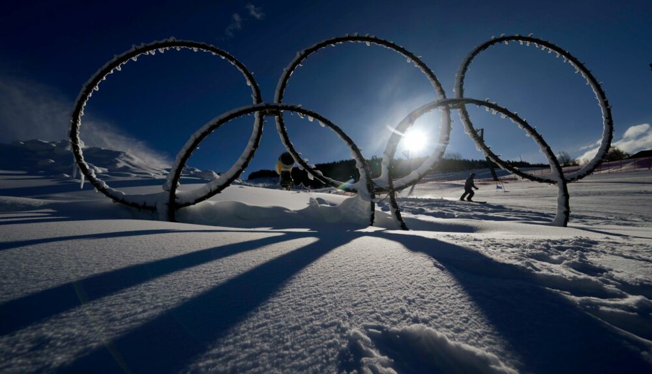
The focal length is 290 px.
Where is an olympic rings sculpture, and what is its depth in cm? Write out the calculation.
Location: (367, 182)
Endpoints: (70, 135), (609, 124)
Apparent size = √((609 − 70)² + (135 − 124)²) = 539 px
Real size ≈ 613.9 cm
Depth = focal length × real size ÷ apparent size = 290 × 613.9 ÷ 539 = 330.3 cm
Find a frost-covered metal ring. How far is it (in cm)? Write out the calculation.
Location: (233, 173)
Endpoints: (172, 167), (358, 148)
Apparent size = √((358 − 172)² + (167 − 148)²) = 187 px
Real size ≈ 192.2 cm
Depth = focal length × real size ÷ apparent size = 290 × 192.2 ÷ 187 = 298.1 cm
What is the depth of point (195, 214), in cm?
299.8
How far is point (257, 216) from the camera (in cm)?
291.5
